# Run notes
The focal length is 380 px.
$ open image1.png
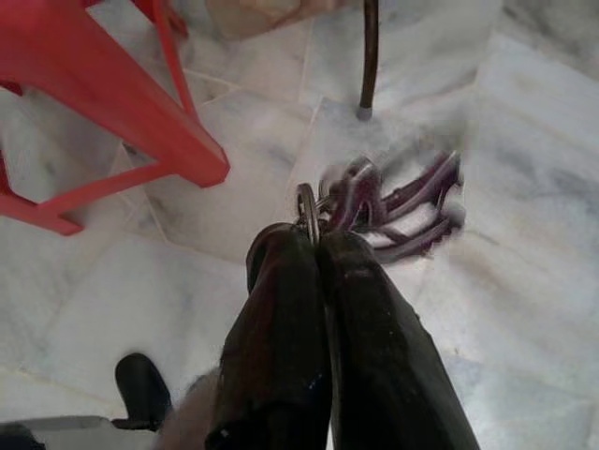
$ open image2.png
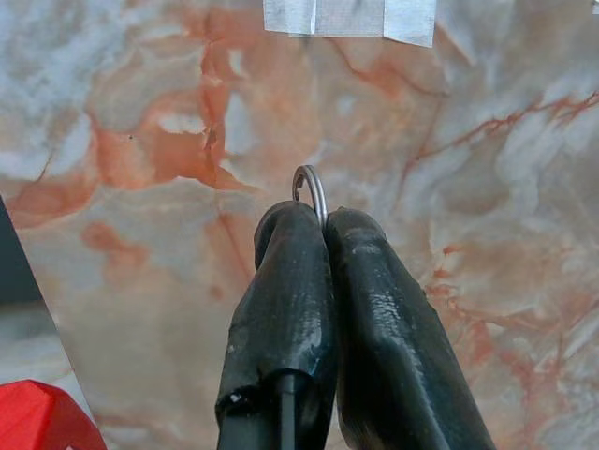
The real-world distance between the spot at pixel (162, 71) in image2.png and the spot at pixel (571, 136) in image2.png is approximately 31.0 cm.
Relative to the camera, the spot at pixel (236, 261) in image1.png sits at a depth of 66.5 cm.
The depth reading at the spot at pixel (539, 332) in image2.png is 42.1 cm.
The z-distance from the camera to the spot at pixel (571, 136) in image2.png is 30.4 cm.
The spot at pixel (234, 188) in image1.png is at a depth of 68.4 cm.
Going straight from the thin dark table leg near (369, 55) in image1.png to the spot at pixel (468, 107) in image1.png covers 23.6 cm.
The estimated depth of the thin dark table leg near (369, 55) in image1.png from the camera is 56.8 cm.
